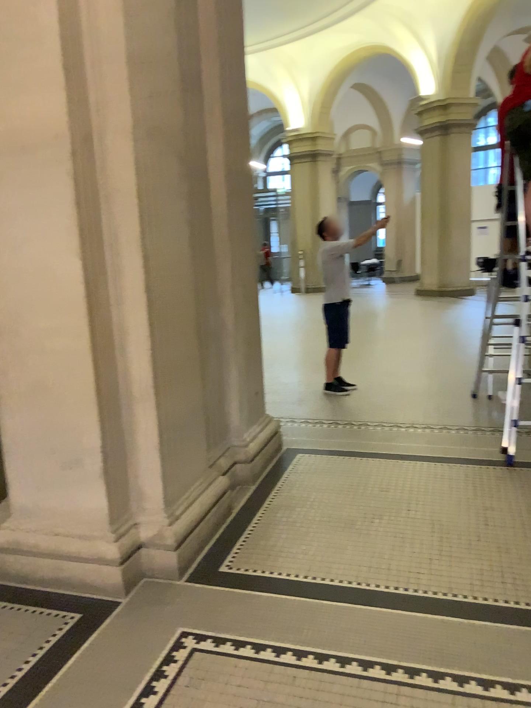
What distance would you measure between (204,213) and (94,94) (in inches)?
41.2

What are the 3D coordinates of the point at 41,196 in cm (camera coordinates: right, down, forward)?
(-93, -64, 244)

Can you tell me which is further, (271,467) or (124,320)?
(271,467)

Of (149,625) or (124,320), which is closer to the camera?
(149,625)

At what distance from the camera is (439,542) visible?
289 cm

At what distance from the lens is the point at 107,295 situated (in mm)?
2613

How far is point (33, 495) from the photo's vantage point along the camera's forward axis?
8.95 feet

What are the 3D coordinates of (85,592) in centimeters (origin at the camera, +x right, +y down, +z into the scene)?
(-80, 106, 261)

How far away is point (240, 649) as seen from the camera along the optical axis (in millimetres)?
2197

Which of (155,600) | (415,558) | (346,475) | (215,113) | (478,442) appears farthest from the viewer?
(478,442)

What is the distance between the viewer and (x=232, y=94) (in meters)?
3.66

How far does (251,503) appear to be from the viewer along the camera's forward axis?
3441 mm

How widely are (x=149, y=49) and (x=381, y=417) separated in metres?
3.29

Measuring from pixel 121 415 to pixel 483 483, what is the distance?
220 cm

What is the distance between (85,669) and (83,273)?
1.52 metres

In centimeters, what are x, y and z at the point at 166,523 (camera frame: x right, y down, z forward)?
(-48, 81, 280)

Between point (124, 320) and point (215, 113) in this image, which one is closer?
point (124, 320)

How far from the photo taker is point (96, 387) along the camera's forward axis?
101 inches

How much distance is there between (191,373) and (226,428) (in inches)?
28.0

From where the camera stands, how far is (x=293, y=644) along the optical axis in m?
2.21

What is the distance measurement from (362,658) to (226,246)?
239 cm

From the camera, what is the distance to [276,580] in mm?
2635

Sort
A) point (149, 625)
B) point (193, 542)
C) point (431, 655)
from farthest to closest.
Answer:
point (193, 542) > point (149, 625) > point (431, 655)
